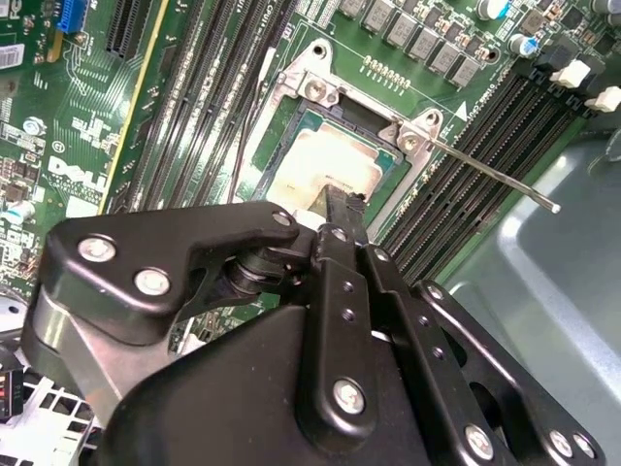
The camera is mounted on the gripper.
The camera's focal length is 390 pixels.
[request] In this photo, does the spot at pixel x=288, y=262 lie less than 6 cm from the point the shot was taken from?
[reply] nope
